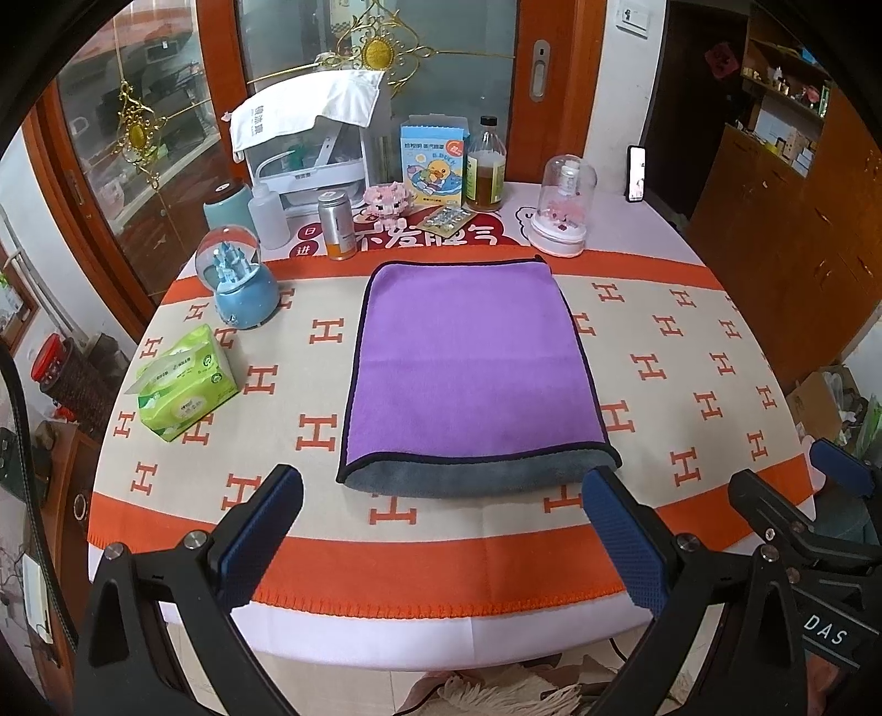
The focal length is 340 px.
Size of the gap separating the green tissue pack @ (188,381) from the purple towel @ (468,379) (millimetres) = 145
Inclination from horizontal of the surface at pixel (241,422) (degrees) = 0
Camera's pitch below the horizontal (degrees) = 53
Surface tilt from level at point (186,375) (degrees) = 10
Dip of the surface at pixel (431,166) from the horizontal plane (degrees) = 89
